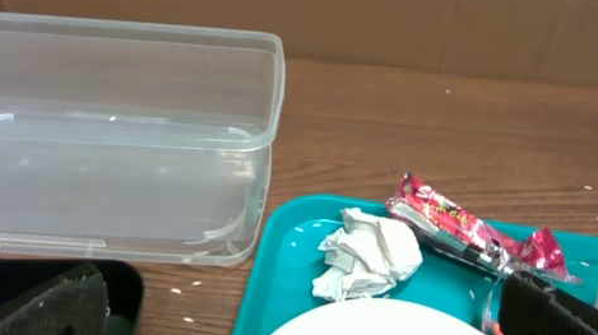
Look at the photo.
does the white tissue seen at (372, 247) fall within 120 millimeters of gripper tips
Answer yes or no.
no
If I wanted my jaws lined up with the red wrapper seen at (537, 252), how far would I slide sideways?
right: 154 millimeters
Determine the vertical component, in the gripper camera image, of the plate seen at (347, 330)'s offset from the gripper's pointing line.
down: 137 millimeters
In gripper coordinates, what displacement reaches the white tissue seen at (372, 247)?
right: 46 millimeters, down: 114 millimeters, forward: 147 millimeters
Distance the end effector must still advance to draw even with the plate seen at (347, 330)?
100 millimeters
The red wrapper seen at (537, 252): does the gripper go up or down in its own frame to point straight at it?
down
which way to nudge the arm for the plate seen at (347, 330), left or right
right
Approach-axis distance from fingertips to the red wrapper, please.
140 millimeters
